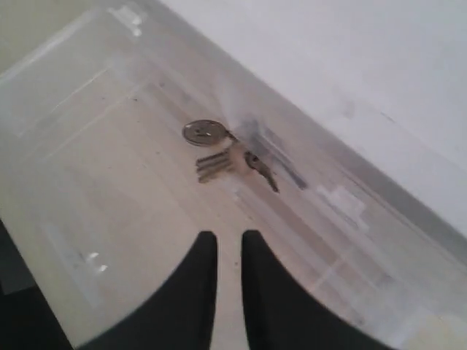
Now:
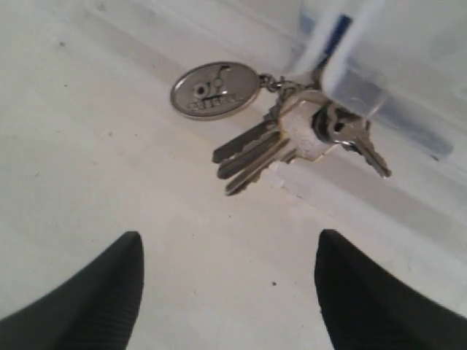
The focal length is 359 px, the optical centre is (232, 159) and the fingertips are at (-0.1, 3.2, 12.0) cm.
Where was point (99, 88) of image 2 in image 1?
[153, 126]
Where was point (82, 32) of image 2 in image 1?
[148, 95]
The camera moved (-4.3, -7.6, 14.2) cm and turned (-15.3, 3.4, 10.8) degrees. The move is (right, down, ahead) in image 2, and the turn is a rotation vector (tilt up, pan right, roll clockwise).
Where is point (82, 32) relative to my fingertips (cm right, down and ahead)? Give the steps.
Same point in image 1: (148, 95)
Lens distortion: small
Corrected for the turn = (148, 95) rotated by (15.3, -3.4, -10.8) degrees = (96, 9)
Disparity in y = 9 - 32 = -23 px
Pixels from centre = 9 - 159 = -150 px
Depth = (focal length · move down - pixels from centre · move ahead) / disparity = (359 · (-7.6) - (-150) · 14.2) / (-23) = (-2728.4 - (-2130)) / (-23) = -598.4 / (-23) = 26.0 cm
Right of the camera ≈ -10.8 cm
Down from the camera ≈ -9.1 cm
From the fingertips = (right, down, depth) - fingertips = (-10.8, -9.1, 26.0) - (-0.1, 3.2, 12.0) = (-10.7, -12.3, 14.0) cm
Would closing now pinch that exact spot? no
